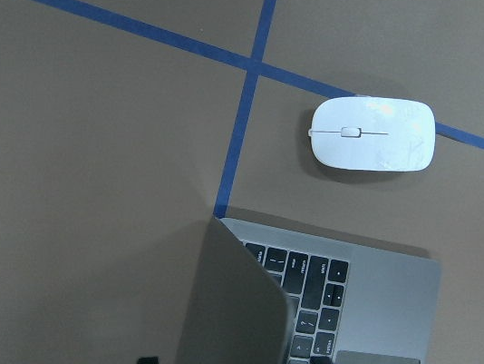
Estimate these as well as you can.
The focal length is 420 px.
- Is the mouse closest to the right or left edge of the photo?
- right
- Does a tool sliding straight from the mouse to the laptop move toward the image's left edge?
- yes
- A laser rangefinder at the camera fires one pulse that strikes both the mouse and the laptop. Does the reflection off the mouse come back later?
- yes
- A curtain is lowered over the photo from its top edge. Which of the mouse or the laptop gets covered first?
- the mouse
